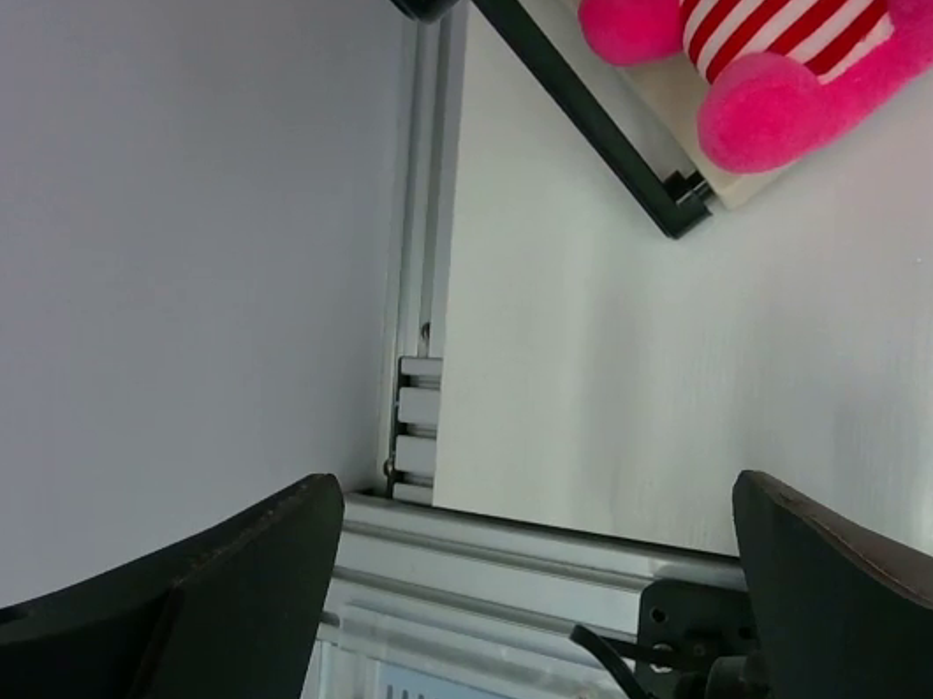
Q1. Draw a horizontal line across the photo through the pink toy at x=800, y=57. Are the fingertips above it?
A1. No.

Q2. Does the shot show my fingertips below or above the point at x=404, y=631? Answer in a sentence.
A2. In the shot, the fingertips are above the point at x=404, y=631.

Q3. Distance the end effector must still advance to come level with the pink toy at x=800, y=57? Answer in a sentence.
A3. The forward offset of the pink toy at x=800, y=57 from the gripper's fingertips along the approach axis is 6.1 in.

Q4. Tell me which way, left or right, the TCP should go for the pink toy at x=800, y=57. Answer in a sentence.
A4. To reach the pink toy at x=800, y=57, the hand has to go right.

